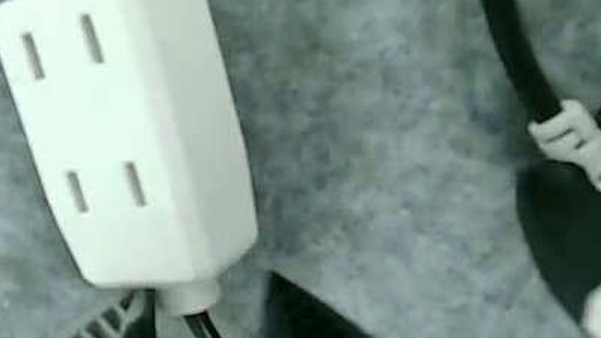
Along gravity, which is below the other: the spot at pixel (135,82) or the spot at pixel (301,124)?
The one that's lower is the spot at pixel (301,124).
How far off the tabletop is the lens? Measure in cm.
The camera is 12.4 centimeters above the tabletop.
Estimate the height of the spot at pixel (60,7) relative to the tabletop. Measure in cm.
Relative to the tabletop, the height of the spot at pixel (60,7) is 1.8 centimeters.
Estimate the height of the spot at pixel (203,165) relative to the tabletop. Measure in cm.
Relative to the tabletop, the height of the spot at pixel (203,165) is 2.3 centimeters.
